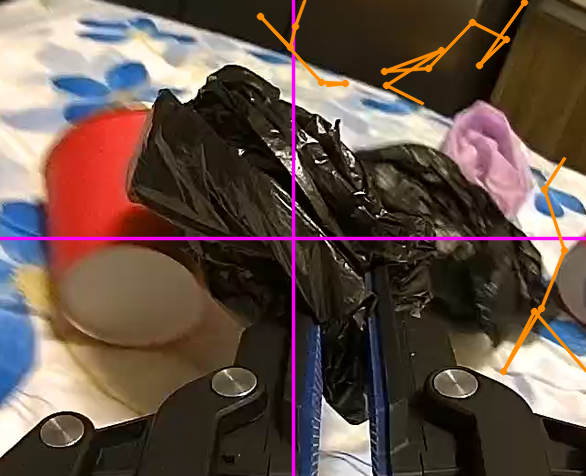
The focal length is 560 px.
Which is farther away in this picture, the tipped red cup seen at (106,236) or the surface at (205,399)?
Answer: The tipped red cup seen at (106,236).
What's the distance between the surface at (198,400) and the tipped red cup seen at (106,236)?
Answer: 9.9 centimeters.
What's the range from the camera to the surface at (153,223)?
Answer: 17.1 centimeters.
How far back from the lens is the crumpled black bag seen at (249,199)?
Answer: 10.9 centimeters.
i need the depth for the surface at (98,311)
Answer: 17.4 centimeters.
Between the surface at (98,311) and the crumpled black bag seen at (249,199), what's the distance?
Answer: 9.2 centimeters.
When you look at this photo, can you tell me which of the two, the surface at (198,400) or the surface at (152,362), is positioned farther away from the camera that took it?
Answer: The surface at (152,362).
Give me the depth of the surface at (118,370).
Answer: 18.8 centimeters.
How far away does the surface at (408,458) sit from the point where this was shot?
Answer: 7.4 centimeters.
